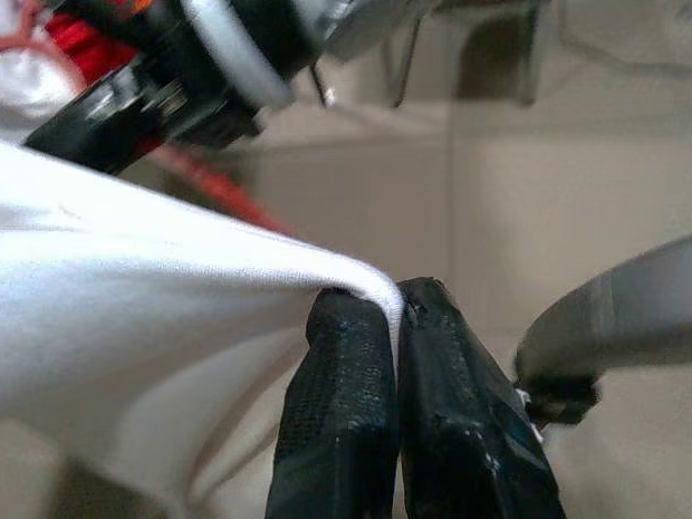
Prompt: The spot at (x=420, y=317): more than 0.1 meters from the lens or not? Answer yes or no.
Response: No

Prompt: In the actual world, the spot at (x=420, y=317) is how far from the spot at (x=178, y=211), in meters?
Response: ~0.049 meters

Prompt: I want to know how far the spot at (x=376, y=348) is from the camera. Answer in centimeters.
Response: ~6.9 centimeters

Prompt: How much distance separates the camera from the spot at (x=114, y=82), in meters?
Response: ~0.162 meters

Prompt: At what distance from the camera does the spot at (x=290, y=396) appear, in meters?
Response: ~0.067 meters

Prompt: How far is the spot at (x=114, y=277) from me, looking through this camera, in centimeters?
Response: ~8.8 centimeters

